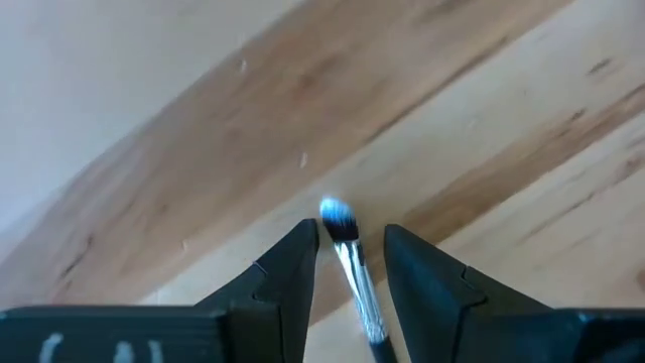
Fingertips to the thin silver-ferruled makeup brush, what's the distance? (in cm) Just the number. Answer: 2
